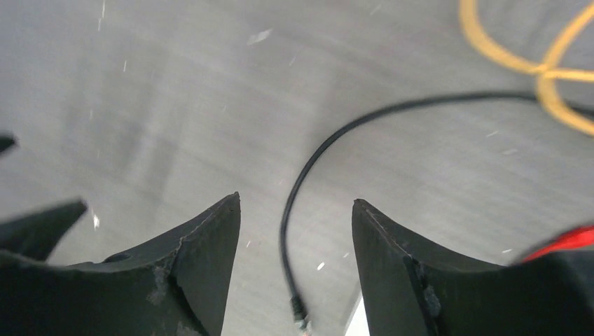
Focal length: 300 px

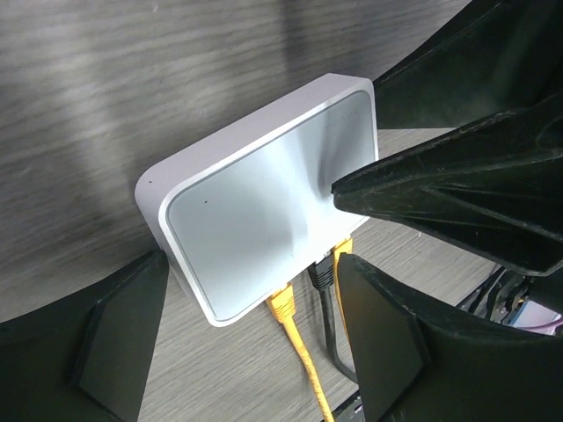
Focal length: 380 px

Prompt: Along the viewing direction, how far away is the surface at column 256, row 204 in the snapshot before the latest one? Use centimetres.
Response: Along the camera's viewing axis, the surface at column 256, row 204 in the snapshot before the latest one is 32.1cm out.

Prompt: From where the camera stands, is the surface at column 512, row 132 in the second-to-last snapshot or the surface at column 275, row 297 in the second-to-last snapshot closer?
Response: Of the surface at column 512, row 132 in the second-to-last snapshot and the surface at column 275, row 297 in the second-to-last snapshot, nearest the camera position is the surface at column 512, row 132 in the second-to-last snapshot.

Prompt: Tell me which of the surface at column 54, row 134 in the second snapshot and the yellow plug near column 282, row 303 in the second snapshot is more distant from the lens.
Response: Looking at the surface at column 54, row 134 in the second snapshot and the yellow plug near column 282, row 303 in the second snapshot, the one further back is the yellow plug near column 282, row 303 in the second snapshot.

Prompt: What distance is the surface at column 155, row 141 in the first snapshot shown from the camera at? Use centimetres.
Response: The distance between the camera and the surface at column 155, row 141 in the first snapshot shown comes out to 33.8cm.

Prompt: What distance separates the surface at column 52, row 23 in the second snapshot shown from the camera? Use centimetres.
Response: The range from the camera to the surface at column 52, row 23 in the second snapshot shown is 9.9cm.

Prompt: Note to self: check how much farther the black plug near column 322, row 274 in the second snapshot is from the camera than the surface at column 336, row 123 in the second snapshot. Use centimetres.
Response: Along the optical axis, the black plug near column 322, row 274 in the second snapshot is offset behind the surface at column 336, row 123 in the second snapshot by 5.6cm.

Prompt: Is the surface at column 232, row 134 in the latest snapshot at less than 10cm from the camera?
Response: no

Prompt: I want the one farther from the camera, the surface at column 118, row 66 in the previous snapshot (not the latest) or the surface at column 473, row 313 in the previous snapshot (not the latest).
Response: Of the pair the surface at column 118, row 66 in the previous snapshot (not the latest) and the surface at column 473, row 313 in the previous snapshot (not the latest), the one farther out is the surface at column 118, row 66 in the previous snapshot (not the latest).

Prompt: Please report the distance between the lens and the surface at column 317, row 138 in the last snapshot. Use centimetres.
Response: The camera sees the surface at column 317, row 138 in the last snapshot at a depth of 14.7cm.

